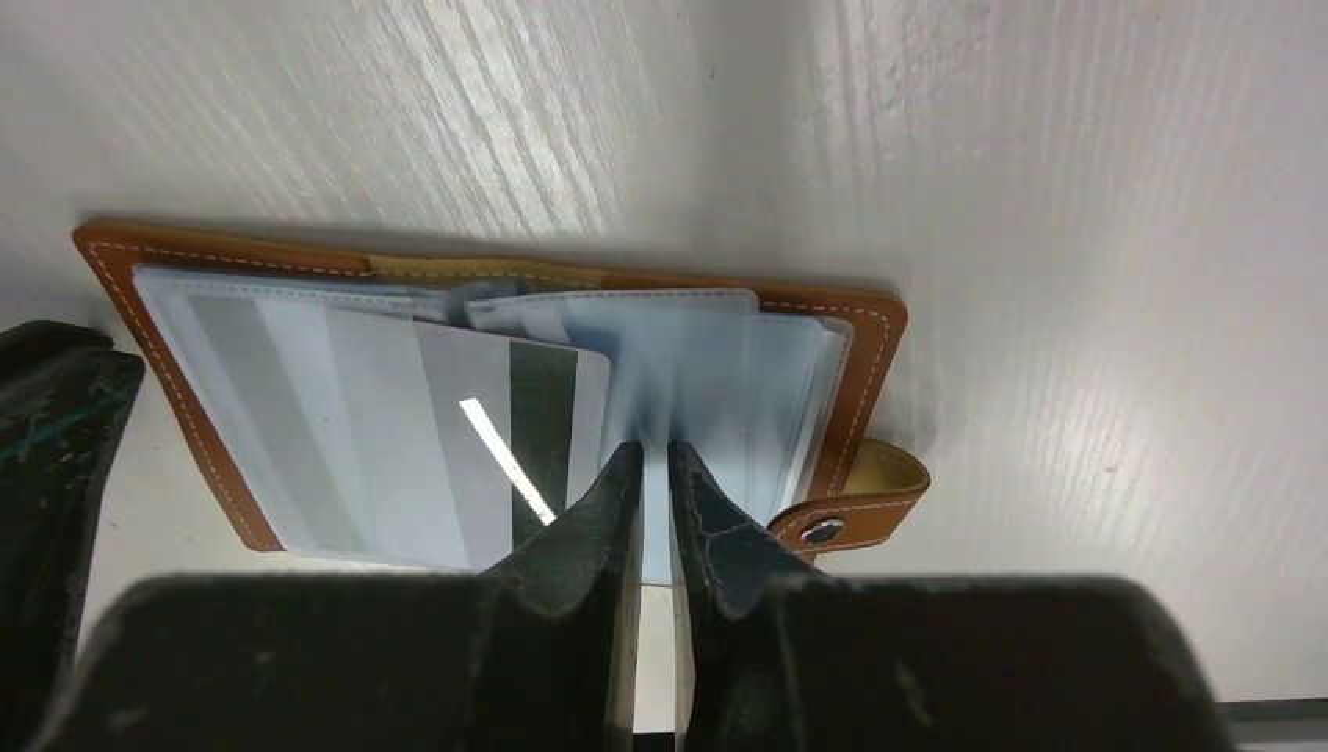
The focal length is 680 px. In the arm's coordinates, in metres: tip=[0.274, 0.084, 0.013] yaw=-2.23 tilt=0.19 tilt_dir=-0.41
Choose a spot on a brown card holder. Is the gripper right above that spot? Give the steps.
Brown card holder: pixel (869, 478)
Where the gripper would land: (655, 426)
Offset right in the image ≈ 0.052 m
Offset up in the image ≈ -0.014 m
Image right, in the arm's axes = (cos(yaw), sin(yaw)) = (cos(-2.23), sin(-2.23)) = (-0.612, -0.790)
Image up, in the arm's axes = (-sin(yaw), cos(yaw)) = (0.790, -0.612)
Move = offset right × image right + offset up × image up = 0.052 × (-0.612, -0.790) + (-0.014) × (0.790, -0.612) = (-0.043, -0.033) m
New position = tip + move = (0.274, 0.084) + (-0.043, -0.033) = (0.231, 0.051) m
Length of the move = √((-0.043)² + (-0.033)²) = 0.054 m
Lined up (within 0.02 m)? 0.054 ≥ 0.02, so no
